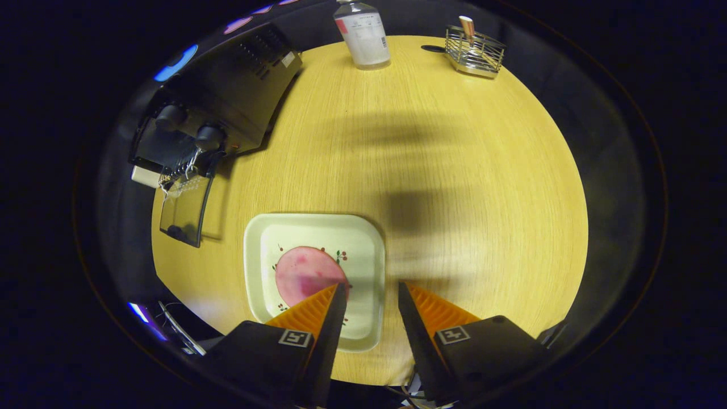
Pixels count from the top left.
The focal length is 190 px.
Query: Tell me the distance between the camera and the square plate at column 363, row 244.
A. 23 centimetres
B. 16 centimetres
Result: B. 16 centimetres
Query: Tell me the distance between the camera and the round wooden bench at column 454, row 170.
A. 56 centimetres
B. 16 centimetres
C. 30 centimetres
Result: B. 16 centimetres
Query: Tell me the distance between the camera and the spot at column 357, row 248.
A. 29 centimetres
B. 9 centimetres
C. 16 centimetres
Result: C. 16 centimetres
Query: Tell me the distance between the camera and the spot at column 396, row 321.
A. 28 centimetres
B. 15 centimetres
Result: B. 15 centimetres
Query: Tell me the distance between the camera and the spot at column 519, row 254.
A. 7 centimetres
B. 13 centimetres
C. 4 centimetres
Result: B. 13 centimetres
